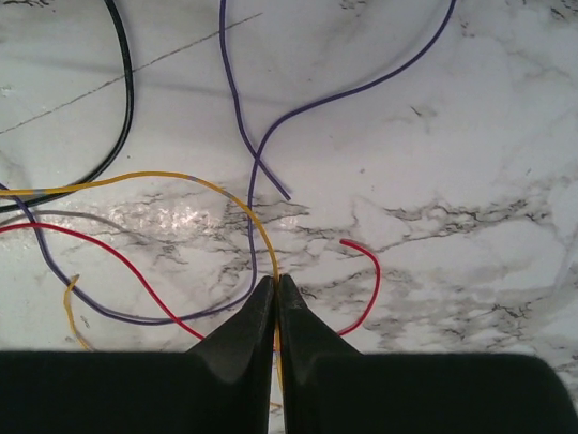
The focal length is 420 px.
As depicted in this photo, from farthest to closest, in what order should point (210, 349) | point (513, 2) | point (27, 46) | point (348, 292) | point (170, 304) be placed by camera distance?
point (348, 292)
point (170, 304)
point (513, 2)
point (27, 46)
point (210, 349)

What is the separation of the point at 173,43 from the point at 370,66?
0.256 feet

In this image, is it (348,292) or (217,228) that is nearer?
(217,228)

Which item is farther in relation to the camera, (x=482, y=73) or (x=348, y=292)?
(x=348, y=292)

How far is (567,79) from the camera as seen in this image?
0.650 feet

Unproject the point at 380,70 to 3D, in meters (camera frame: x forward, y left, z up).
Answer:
(0.176, -0.038, 0.060)

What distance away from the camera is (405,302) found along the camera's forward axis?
247 millimetres

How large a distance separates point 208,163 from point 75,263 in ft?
0.251

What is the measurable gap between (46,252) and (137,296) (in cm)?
4.5

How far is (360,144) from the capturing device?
19.0cm

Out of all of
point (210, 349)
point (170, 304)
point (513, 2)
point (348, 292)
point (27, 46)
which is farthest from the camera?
point (348, 292)

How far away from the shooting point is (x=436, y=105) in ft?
0.621

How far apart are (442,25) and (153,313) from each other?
185mm

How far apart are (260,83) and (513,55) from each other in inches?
4.41

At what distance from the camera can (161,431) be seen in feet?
0.094

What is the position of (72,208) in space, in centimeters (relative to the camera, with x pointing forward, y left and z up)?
(17.5, 9.1, 0.4)

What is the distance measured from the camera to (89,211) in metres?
0.177

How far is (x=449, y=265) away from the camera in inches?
9.46

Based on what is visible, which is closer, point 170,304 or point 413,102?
point 413,102

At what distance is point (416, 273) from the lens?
23.8 cm

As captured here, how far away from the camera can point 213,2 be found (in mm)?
150

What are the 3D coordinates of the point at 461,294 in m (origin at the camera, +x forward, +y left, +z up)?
(0.255, -0.105, -0.047)

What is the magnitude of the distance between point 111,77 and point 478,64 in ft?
0.495
